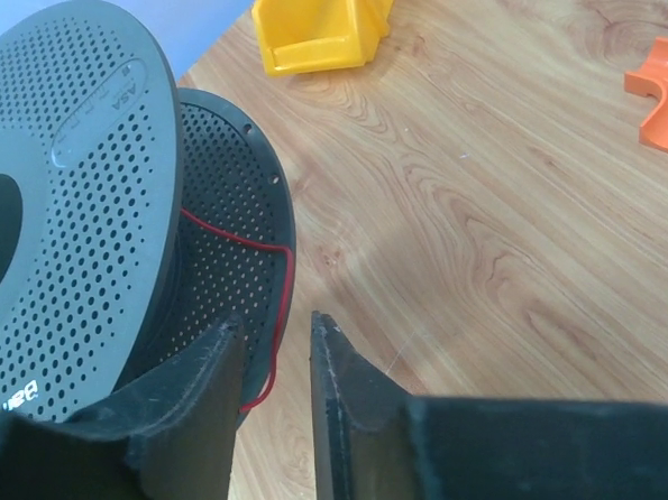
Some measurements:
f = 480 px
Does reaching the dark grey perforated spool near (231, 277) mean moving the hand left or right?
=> left
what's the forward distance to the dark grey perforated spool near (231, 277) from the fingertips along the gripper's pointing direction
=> 3.3 centimetres
